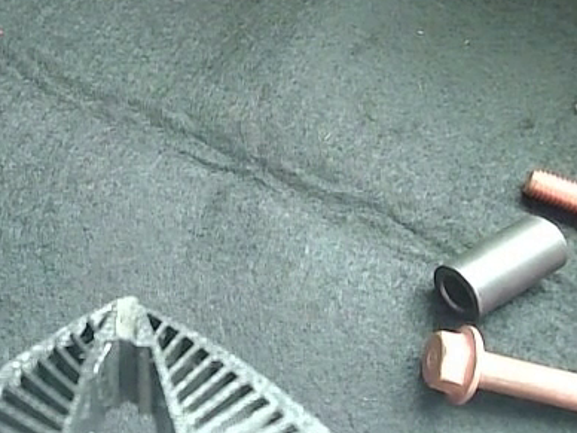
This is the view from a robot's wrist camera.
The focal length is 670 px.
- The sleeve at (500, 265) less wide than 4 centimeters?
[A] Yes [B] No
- [A] Yes
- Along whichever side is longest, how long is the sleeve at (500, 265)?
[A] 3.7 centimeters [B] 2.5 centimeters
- [A] 3.7 centimeters
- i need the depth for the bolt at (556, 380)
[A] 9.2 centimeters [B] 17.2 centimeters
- [B] 17.2 centimeters
